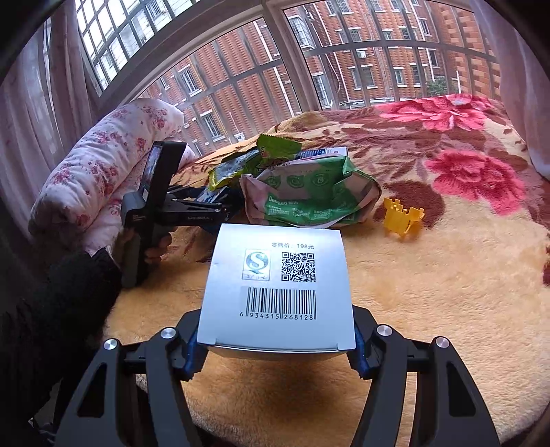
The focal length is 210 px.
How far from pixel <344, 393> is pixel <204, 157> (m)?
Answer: 0.712 m.
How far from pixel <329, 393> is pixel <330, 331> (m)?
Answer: 0.073 m.
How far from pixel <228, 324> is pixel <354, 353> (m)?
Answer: 0.053 m.
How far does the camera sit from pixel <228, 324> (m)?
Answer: 0.075 m.
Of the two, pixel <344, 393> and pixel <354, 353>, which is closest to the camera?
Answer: Pixel <354, 353>.
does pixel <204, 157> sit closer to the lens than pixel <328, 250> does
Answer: No.
